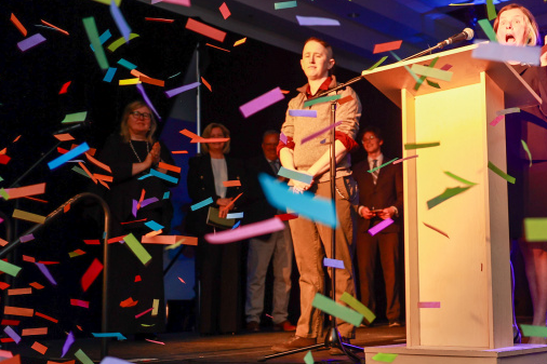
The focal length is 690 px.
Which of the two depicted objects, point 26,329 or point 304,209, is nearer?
point 304,209

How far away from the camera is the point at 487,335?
2.29 metres

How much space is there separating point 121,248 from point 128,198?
1.37 feet

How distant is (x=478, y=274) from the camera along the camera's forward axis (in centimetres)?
232

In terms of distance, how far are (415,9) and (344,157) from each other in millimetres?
5677

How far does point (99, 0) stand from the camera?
6634 mm

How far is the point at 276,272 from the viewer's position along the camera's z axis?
21.2 ft

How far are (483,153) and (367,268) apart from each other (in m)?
4.48

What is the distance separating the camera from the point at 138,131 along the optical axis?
217 inches

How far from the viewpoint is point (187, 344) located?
15.8 feet

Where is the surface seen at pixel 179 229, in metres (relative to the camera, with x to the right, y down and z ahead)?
(-0.82, 0.43, 6.43)

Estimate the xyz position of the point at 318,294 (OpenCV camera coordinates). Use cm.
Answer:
(22, 54, 329)

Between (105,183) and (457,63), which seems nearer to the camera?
(457,63)

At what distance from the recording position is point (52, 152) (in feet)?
19.2

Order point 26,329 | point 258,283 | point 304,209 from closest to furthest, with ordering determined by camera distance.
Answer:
point 304,209 < point 26,329 < point 258,283

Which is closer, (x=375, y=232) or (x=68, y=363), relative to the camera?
(x=68, y=363)

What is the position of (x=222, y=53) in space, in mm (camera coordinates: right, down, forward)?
(-511, -1337, 7425)

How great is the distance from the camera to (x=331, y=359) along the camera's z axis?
9.69 ft

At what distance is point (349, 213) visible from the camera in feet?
11.2

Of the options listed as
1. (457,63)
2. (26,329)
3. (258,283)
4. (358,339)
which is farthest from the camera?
(258,283)

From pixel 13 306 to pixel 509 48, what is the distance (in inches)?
173

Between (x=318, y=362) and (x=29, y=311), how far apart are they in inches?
129

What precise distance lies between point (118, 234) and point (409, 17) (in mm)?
4856
